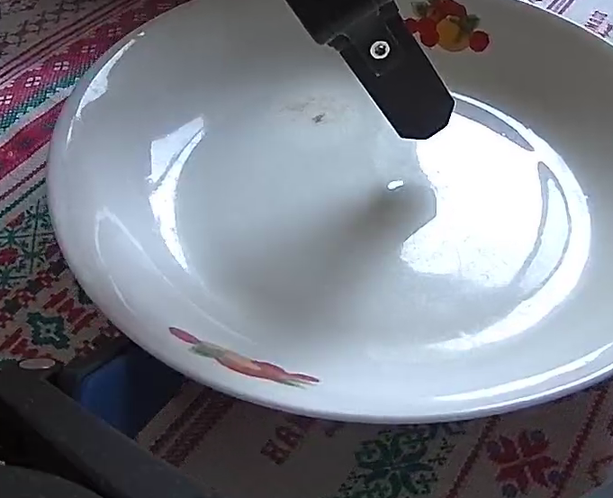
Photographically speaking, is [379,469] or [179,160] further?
[179,160]

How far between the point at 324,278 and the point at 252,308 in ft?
0.06

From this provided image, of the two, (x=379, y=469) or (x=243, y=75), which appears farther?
(x=243, y=75)

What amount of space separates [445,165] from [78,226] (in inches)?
3.78

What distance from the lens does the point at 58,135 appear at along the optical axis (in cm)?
15.1

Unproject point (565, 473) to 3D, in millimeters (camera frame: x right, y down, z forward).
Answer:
(57, 53, 140)

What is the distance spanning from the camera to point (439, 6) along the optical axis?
20.7 cm

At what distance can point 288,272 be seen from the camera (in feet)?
0.51

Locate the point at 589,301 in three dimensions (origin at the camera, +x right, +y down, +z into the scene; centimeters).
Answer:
(6.1, 1.2, 13.8)

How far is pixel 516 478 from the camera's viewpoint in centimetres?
14.0

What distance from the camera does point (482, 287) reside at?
0.489 ft

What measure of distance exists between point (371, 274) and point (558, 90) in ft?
0.28

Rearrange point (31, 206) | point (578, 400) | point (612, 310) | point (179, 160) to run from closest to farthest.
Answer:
point (612, 310)
point (578, 400)
point (179, 160)
point (31, 206)

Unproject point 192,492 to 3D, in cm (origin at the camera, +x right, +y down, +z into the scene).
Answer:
(-1.2, 2.5, 6.6)

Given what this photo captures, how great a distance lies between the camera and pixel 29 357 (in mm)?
164

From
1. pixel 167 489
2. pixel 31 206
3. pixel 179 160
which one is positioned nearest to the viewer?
pixel 167 489

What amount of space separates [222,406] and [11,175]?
0.376ft

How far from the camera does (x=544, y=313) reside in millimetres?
140

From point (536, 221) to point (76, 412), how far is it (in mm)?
121

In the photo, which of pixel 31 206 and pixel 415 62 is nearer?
pixel 415 62

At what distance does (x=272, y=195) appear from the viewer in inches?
6.81

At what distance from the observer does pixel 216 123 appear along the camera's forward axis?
0.619 feet

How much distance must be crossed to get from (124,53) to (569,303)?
0.13 m
